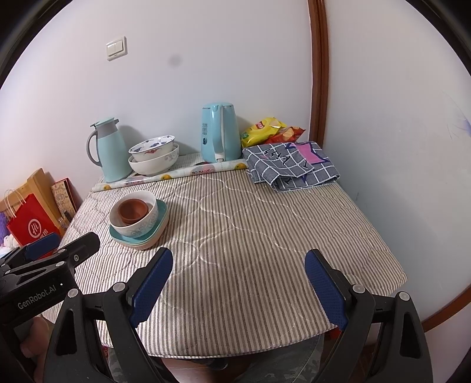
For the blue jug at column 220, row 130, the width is 0.12 metres.
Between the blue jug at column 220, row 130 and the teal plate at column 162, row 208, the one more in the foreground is the teal plate.
